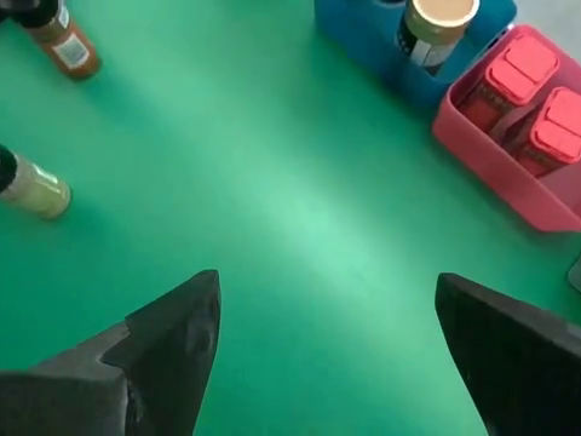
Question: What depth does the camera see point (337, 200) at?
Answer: The camera is 41.8 cm from point (337, 200).

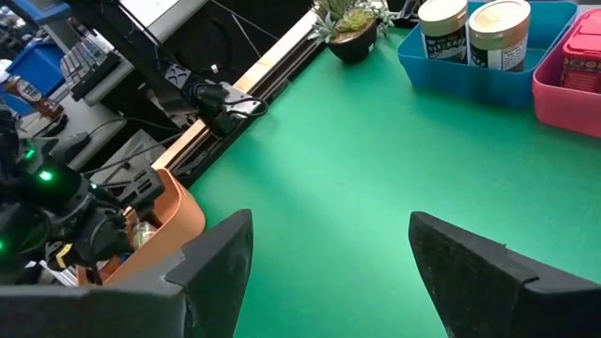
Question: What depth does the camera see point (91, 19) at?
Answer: The camera is 42.8 cm from point (91, 19).

